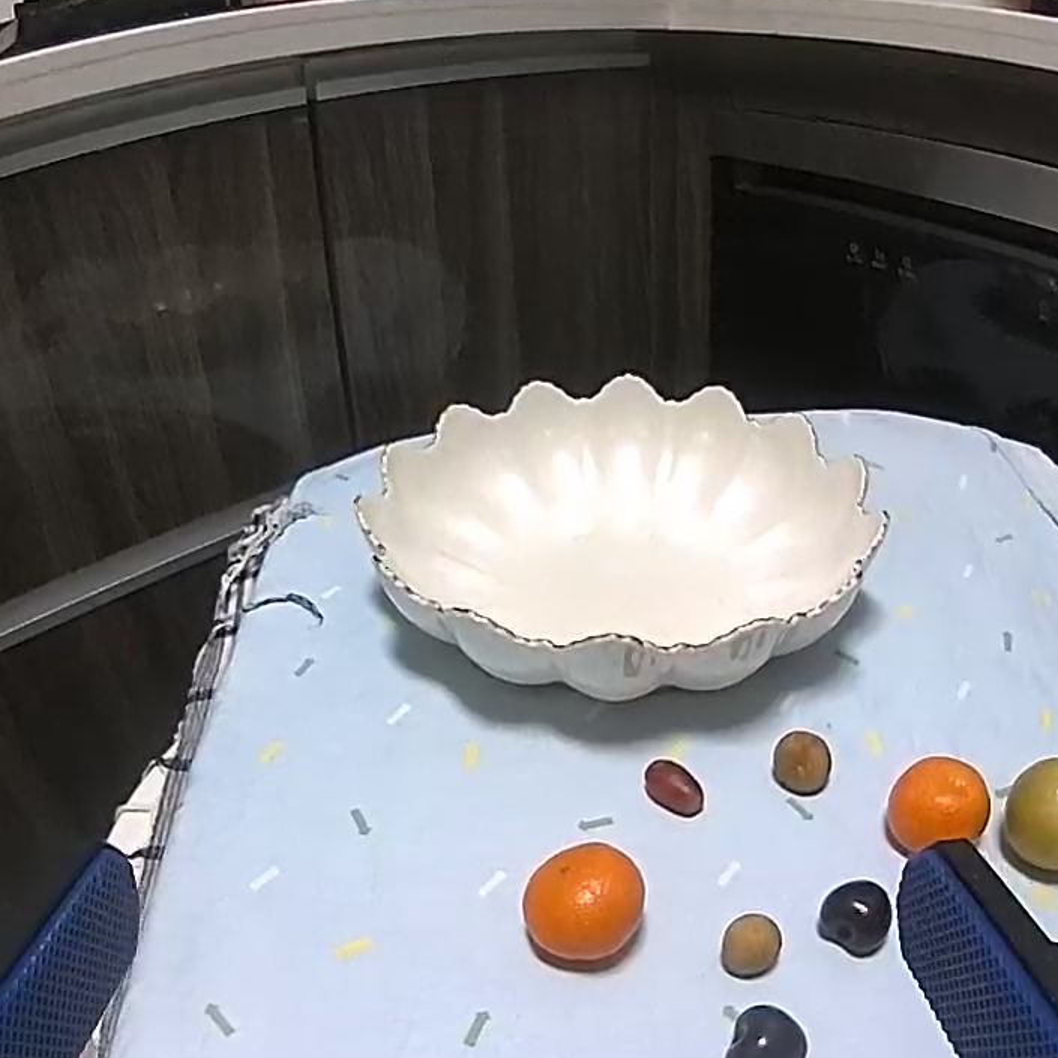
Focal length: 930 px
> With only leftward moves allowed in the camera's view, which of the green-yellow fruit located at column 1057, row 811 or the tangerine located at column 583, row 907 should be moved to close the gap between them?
the green-yellow fruit
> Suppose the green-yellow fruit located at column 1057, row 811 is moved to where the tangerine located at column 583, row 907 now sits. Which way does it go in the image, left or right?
left
